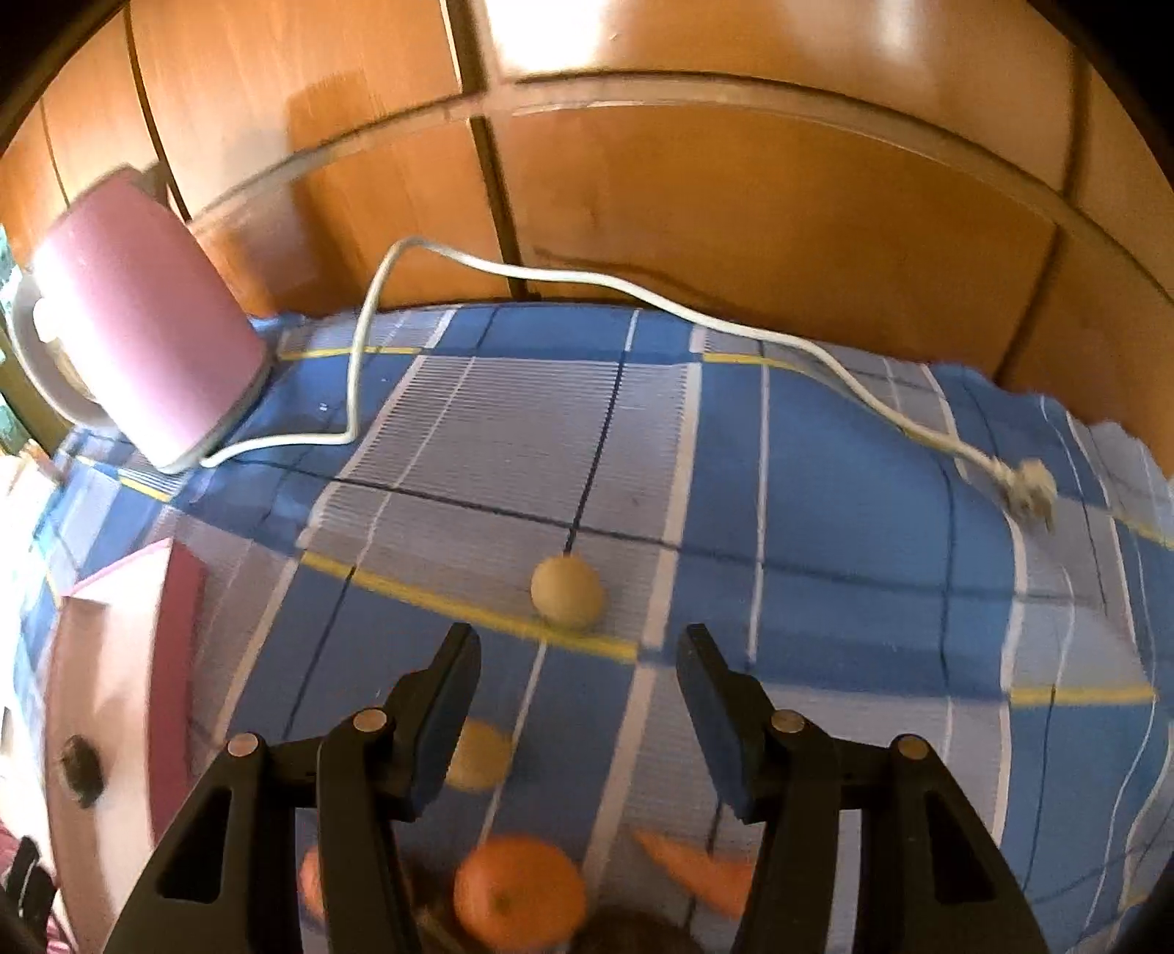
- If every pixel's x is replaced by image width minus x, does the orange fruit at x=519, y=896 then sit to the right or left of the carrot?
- right
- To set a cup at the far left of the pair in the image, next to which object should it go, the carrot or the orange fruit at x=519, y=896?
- the orange fruit
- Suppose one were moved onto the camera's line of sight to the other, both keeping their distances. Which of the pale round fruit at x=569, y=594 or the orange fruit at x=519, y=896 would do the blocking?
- the orange fruit
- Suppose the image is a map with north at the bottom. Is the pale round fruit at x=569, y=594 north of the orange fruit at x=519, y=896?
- no
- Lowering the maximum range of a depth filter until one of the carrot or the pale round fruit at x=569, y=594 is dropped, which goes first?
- the pale round fruit
